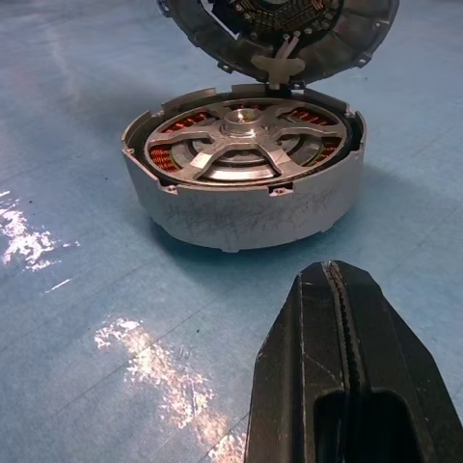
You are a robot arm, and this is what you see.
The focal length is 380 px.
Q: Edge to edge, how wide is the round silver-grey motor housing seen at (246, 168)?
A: 9.7 cm
